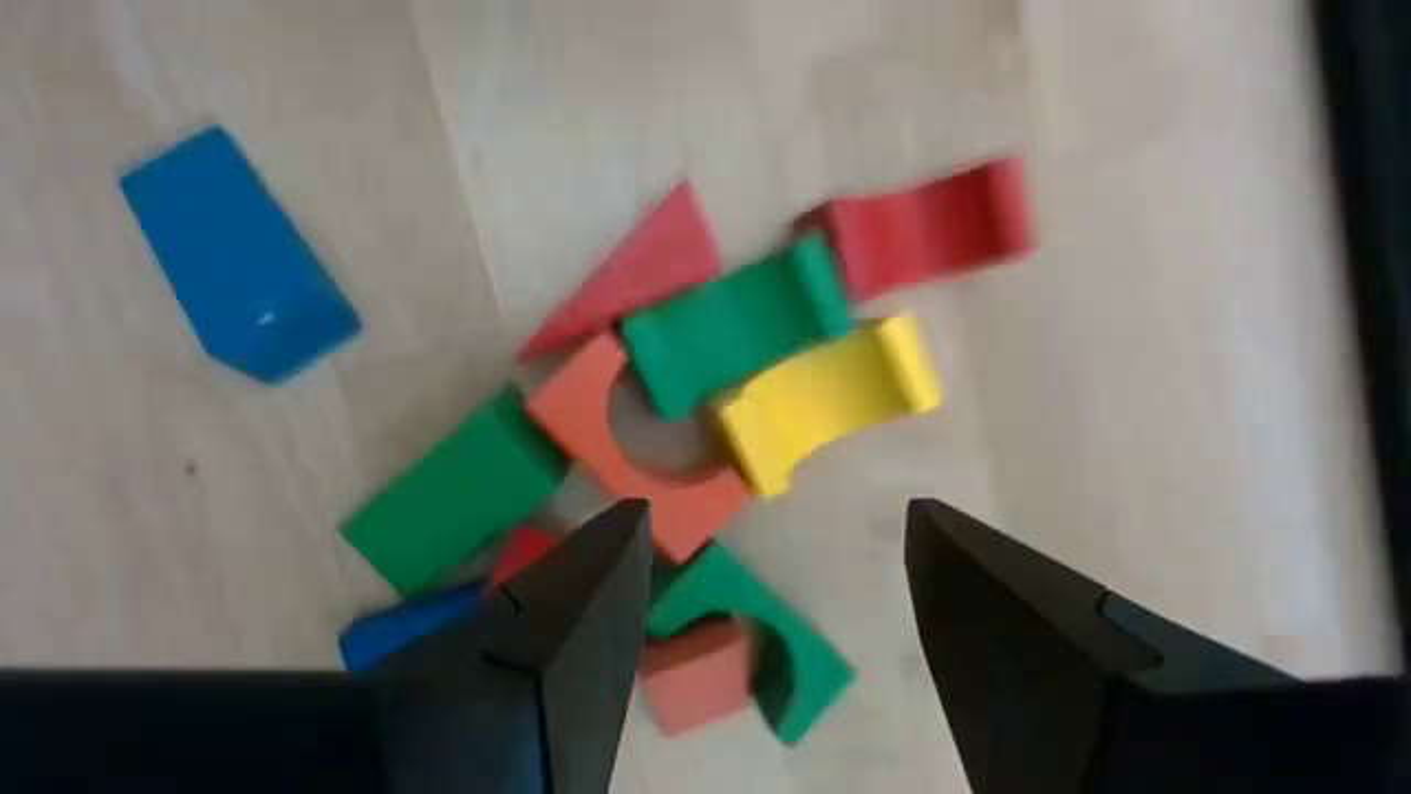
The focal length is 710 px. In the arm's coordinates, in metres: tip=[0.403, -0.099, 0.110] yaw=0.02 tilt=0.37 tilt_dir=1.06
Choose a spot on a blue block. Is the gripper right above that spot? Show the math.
Blue block: at (272, 316)
Spot straight below the gripper: (675, 447)
Offset right in the image ~ -0.104 m
Offset up in the image ~ 0.037 m
Image right, in the arm's axes = (cos(yaw), sin(yaw)) = (cos(0.02), sin(0.02)) = (1.000, 0.020)
Image up, in the arm's axes = (-sin(yaw), cos(yaw)) = (-0.020, 1.000)
Move = offset right * image right + offset up * image up = -0.104 * (1.000, 0.020) + 0.037 * (-0.020, 1.000) = (-0.105, 0.035) m
Goal = tip + move = (0.403, -0.099) + (-0.105, 0.035) = (0.298, -0.064) m
Distance to move = sqrt((-0.105)**2 + 0.035**2) = 0.111 m
Lined up (within 0.02 m)? 0.111 >= 0.02, so no
